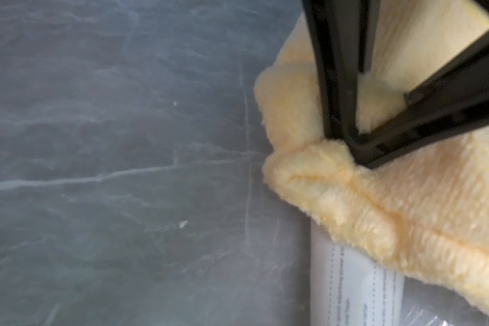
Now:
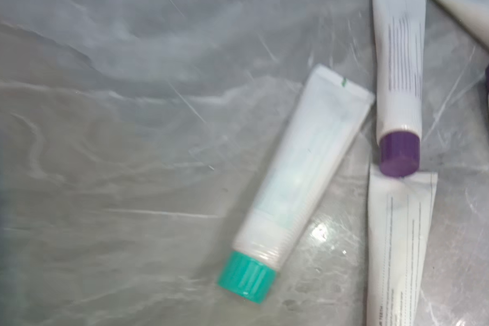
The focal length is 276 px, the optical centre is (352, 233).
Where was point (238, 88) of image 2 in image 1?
out of view
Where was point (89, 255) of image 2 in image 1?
out of view
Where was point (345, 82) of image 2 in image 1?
out of view
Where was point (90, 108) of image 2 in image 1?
out of view
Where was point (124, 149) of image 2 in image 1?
out of view
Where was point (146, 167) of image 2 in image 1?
out of view
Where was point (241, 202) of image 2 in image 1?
out of view
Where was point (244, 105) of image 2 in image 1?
out of view
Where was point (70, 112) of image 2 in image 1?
out of view
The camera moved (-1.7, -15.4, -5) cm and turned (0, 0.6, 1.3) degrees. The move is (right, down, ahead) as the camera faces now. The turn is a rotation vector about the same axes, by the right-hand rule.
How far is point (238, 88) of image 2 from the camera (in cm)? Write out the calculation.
Same point in image 1: out of view, so can't triangulate
Depth by eye ≈ 19.4 cm
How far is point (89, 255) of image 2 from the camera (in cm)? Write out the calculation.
Same point in image 1: out of view, so can't triangulate
Depth by eye ≈ 16.1 cm
